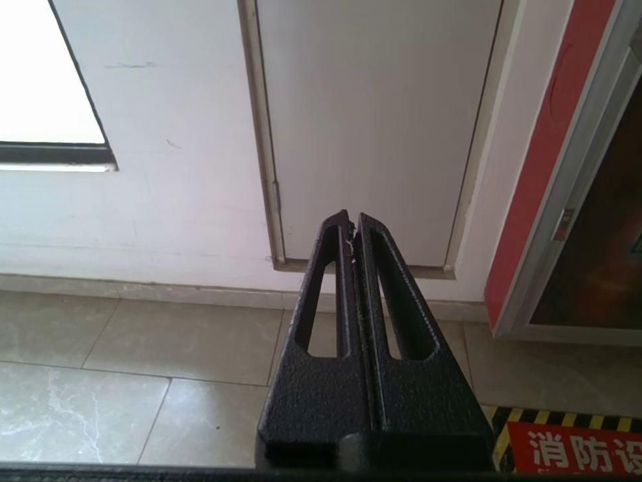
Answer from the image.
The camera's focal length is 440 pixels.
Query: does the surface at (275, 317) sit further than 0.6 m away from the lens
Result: Yes.
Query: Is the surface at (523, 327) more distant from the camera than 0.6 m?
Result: Yes.
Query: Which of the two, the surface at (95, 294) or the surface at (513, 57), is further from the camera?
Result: The surface at (95, 294).
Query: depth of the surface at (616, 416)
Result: 1.175 m.
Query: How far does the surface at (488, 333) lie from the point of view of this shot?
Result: 1.366 m.
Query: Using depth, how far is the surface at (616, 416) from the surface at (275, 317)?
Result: 1.007 m.
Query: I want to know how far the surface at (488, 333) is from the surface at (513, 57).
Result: 0.818 m.
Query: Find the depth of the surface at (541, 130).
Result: 0.955 m.
